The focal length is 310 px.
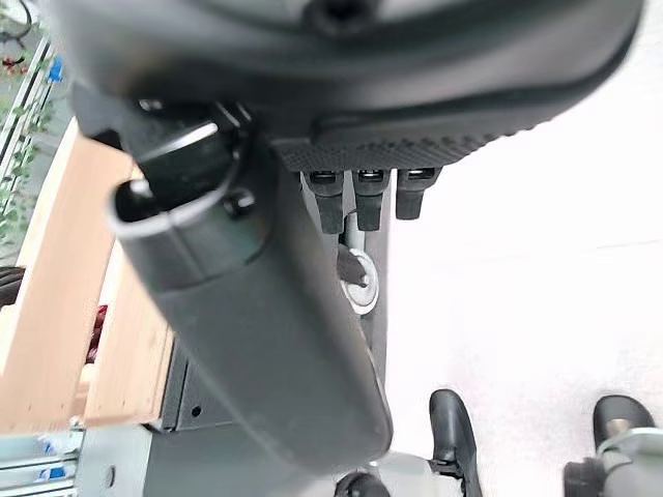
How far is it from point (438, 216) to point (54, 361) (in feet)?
2.07

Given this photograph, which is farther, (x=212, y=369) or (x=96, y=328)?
(x=96, y=328)

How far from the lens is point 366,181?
144 mm

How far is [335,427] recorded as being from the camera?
0.08 metres

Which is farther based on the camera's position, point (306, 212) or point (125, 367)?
point (125, 367)

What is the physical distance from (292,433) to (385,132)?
7.5cm

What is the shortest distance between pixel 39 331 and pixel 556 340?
0.66 m

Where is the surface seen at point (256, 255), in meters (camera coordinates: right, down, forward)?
(-0.014, -0.001, 0.060)

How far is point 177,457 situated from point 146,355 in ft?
0.40

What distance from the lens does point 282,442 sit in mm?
81

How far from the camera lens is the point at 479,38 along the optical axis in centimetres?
4.5

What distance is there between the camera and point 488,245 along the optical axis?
1.876 feet

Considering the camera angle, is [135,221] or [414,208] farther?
[414,208]

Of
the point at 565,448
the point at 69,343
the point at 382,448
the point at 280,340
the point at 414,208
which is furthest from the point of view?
the point at 565,448

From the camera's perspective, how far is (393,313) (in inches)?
26.31

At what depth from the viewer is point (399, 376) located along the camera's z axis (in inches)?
24.87

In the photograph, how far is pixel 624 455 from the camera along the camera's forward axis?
214mm

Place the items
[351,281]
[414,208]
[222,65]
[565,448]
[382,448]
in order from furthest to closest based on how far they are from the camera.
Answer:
1. [351,281]
2. [565,448]
3. [414,208]
4. [382,448]
5. [222,65]

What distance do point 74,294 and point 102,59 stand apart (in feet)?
1.19

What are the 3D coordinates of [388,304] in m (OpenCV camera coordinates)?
(0.127, 0.102, 0.680)

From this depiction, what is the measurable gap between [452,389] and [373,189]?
531 mm

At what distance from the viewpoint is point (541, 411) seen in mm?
477

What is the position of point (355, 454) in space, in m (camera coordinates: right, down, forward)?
(0.007, 0.055, 0.087)
